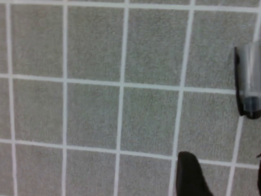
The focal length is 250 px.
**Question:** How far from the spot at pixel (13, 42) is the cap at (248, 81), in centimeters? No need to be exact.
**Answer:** Approximately 15 cm.

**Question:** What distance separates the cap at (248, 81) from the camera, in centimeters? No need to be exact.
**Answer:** Approximately 15 cm.

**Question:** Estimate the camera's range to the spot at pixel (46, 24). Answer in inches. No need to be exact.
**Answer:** Approximately 6 in.

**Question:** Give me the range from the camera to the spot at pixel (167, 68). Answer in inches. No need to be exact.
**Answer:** Approximately 6 in.

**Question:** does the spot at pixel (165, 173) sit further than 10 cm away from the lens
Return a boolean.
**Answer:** True

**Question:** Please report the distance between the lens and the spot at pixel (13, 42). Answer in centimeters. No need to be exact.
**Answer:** Approximately 17 cm.

